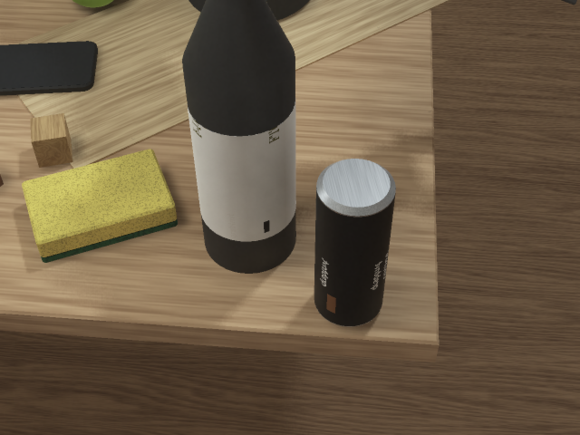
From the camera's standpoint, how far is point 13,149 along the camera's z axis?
2.640ft

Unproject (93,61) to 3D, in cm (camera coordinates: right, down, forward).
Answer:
(-19.4, -15.4, 87.4)

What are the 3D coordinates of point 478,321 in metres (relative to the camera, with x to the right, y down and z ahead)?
(0.381, 0.210, 1.791)

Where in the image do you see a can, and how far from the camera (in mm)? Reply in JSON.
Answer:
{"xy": [352, 240], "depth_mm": 593}

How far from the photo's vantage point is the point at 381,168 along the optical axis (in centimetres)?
59.7

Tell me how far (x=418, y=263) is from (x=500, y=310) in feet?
3.78

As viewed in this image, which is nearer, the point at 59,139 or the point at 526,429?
the point at 59,139

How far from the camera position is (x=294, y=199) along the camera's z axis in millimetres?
683

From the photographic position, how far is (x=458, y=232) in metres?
1.95

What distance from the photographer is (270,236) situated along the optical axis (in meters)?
0.68

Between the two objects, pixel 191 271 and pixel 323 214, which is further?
pixel 191 271

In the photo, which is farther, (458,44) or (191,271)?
(458,44)

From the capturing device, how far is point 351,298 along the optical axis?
64.1 cm

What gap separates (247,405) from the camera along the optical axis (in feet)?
5.47

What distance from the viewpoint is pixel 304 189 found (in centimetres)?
76.9

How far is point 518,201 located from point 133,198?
1.44 meters

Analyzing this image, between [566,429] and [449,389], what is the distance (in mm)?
222

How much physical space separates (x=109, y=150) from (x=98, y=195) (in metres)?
0.08
